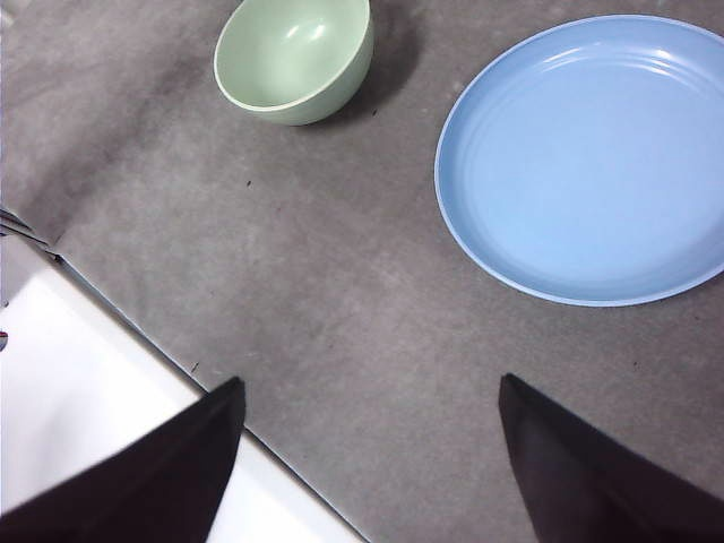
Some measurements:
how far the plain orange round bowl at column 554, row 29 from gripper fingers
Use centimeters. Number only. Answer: not in view
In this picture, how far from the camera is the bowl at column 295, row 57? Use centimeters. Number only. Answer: 46.4
